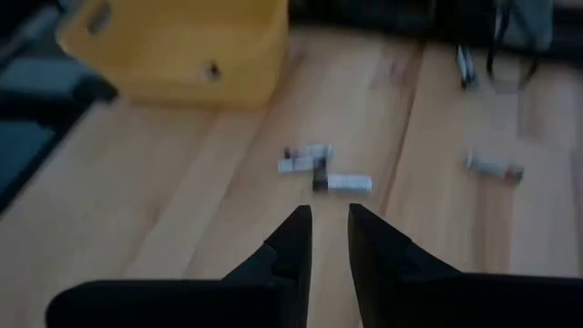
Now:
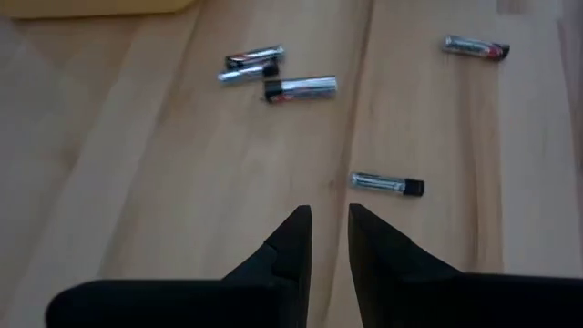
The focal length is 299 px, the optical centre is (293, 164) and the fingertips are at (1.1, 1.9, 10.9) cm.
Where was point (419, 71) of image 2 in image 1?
[443, 181]
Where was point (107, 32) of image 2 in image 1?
[194, 117]
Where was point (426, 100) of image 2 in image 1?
[447, 208]
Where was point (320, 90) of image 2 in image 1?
[357, 186]
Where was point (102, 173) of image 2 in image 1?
[177, 229]
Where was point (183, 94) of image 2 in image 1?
[248, 173]
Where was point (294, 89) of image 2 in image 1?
[337, 181]
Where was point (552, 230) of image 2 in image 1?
out of view
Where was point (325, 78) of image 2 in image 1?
[363, 177]
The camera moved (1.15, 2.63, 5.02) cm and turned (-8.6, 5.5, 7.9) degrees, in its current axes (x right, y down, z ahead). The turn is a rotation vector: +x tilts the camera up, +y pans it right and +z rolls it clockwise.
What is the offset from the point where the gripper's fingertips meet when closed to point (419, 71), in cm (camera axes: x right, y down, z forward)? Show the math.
In image 1: (443, 181)
Lens distortion: small
Without the rotation = (443, 181) rotated by (8.6, -5.5, -7.9) degrees = (407, 118)
Disparity in y = 118 − 71 = 47 px
Pixels from centre = 118 − 164 = -46 px
Depth = (focal length × move down − pixels from centre × move ahead) ÷ disparity = (299 × 2.63 − (-46) × 5.02) ÷ 47 = (786.37 − (-230.92)) ÷ 47 = 1017.29 ÷ 47 = 21.6 cm
Right of the camera = (x − centre x) × depth ÷ focal length = (419 − 293) × 21.6 ÷ 299 = 9.1 cm
Down from the camera = (y − centre y) × depth ÷ focal length = (71 − 164) × 21.6 ÷ 299 = -6.7 cm
Offset = (right, down, depth) − fingertips = (9.1, -6.7, 21.6) − (1.1, 1.9, 10.9) = (8.0, -8.6, 10.7) cm
Between the fingers? no
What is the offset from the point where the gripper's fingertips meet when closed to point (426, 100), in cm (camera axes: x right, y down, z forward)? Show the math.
In image 1: (447, 208)
Lens distortion: small
Without the rotation = (447, 208) rotated by (8.6, -5.5, -7.9) degrees = (413, 143)
Disparity in y = 143 − 100 = 43 px
Pixels from centre = 143 − 164 = -21 px
Depth = (focal length × move down − pixels from centre × move ahead) ÷ disparity = (299 × 2.63 − (-21) × 5.02) ÷ 43 = (786.37 − (-105.42)) ÷ 43 = 891.79 ÷ 43 = 20.7 cm
Right of the camera = (x − centre x) × depth ÷ focal length = (426 − 293) × 20.7 ÷ 299 = 9.2 cm
Down from the camera = (y − centre y) × depth ÷ focal length = (100 − 164) × 20.7 ÷ 299 = -4.4 cm
Offset = (right, down, depth) − fingertips = (9.2, -4.4, 20.7) − (1.1, 1.9, 10.9) = (8.1, -6.3, 9.8) cm
Between the fingers? no
